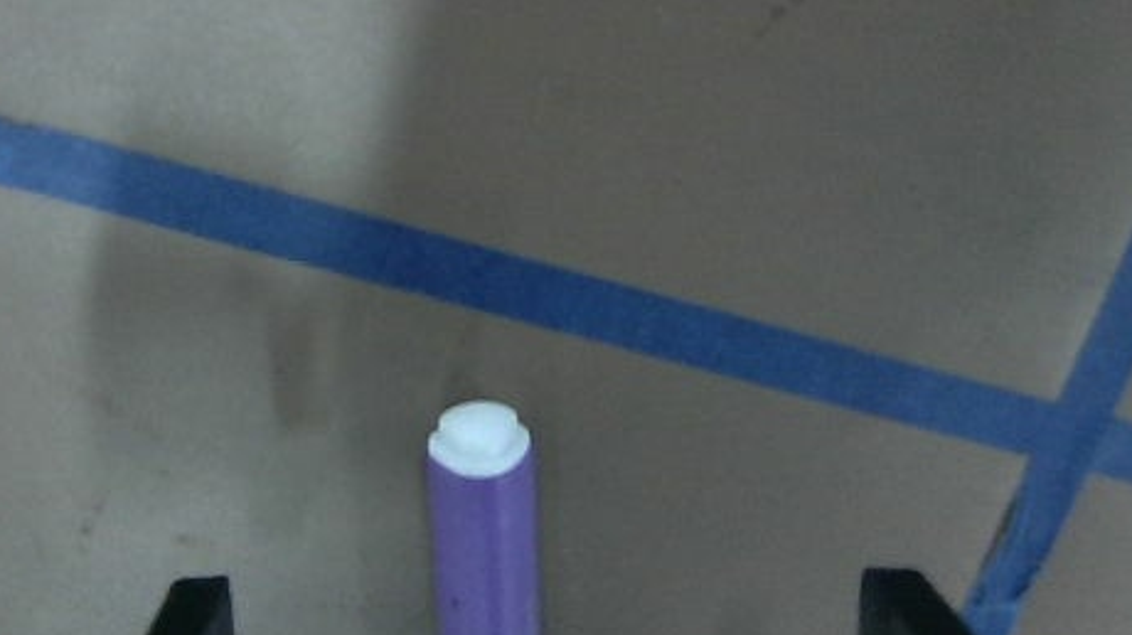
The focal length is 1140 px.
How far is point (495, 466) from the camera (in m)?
0.17
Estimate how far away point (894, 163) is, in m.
0.17
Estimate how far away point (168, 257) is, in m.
0.17
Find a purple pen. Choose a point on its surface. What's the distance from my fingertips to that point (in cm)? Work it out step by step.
Where the fingertips would meet: pixel (540, 608), depth ≈ 16.0 cm
Purple pen: pixel (481, 446), depth ≈ 16.9 cm
Ahead = object depth - fingertip depth = 16.9 - 16.0 = 0.9 cm
Right of the fingertips ≈ -0.8 cm
Down from the fingertips ≈ -2.1 cm
Distance = √(ahead² + right² + down²) = √(0.9² + (-0.8)² + (-2.1)²) = 2.4 cm
